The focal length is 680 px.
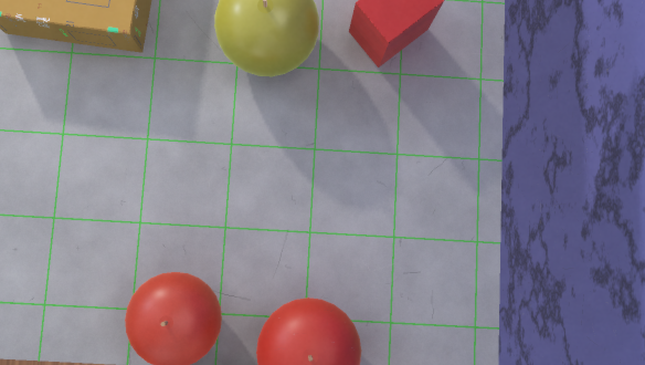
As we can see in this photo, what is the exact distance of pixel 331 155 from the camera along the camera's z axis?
1.599 ft

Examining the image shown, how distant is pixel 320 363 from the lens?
0.408 m

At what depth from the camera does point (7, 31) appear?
482mm

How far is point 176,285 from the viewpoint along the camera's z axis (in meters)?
0.423

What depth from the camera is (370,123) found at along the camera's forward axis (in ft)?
1.613

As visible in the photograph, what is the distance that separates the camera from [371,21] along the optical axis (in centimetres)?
44.4

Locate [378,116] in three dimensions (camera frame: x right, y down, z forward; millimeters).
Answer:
(40, -48, 493)

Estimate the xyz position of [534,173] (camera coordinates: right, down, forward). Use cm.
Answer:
(27.4, -1.2, 88.4)

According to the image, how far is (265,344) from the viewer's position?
420mm

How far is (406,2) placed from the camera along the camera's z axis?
0.446 meters

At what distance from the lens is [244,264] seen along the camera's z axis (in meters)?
0.475

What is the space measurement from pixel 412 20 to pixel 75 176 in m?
0.255

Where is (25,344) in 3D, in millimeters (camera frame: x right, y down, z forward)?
(-201, 110, 461)

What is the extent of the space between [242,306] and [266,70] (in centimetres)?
16.3
